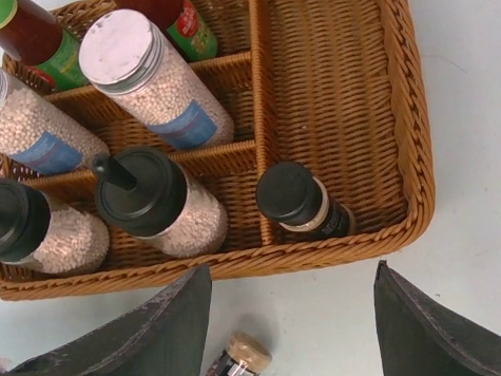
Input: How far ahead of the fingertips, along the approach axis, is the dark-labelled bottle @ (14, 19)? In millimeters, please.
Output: 283 millimeters.
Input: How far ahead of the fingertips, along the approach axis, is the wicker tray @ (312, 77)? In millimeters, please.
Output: 296 millimeters.
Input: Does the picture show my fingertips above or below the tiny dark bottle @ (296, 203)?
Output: Below.
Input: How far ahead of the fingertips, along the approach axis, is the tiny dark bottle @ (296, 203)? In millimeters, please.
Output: 110 millimeters.
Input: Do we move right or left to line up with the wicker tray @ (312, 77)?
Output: Right.
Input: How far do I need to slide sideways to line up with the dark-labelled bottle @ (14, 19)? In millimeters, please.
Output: Left: 229 millimeters.
